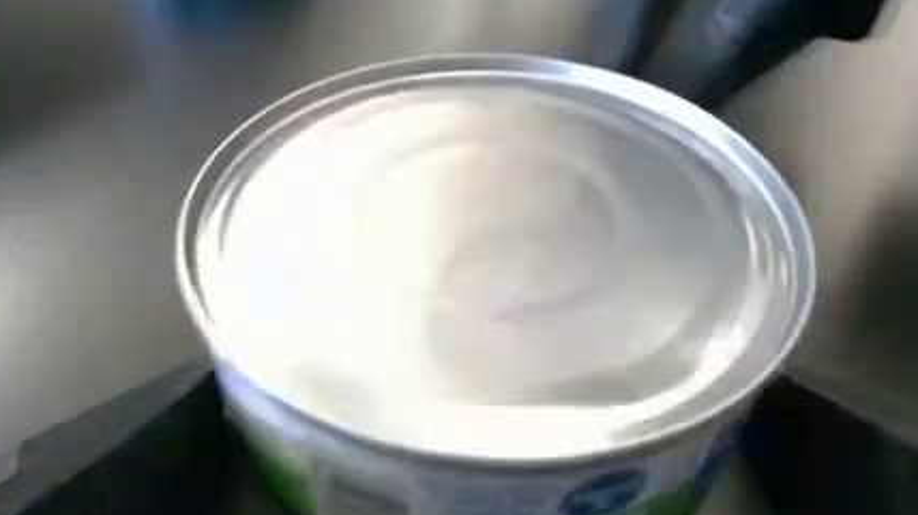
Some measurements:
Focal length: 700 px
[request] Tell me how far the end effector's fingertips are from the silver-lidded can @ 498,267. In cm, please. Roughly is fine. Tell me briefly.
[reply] Close to 3 centimeters.
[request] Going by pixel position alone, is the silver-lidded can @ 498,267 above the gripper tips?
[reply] Yes.
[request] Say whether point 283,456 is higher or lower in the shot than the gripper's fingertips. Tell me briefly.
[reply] Point 283,456 is lower in the shot.
